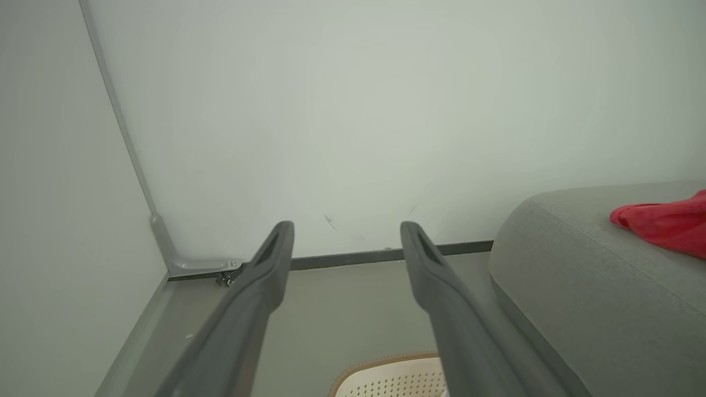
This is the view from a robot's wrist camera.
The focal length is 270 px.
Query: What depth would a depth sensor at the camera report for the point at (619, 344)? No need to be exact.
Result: 15 inches.
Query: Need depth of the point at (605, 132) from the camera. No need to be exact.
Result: 34 inches.
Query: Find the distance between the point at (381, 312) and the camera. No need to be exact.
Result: 30 inches.
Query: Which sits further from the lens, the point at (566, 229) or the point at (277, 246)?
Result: The point at (566, 229).
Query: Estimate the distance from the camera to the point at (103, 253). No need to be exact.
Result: 22 inches.
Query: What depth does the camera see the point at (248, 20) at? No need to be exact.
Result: 24 inches.
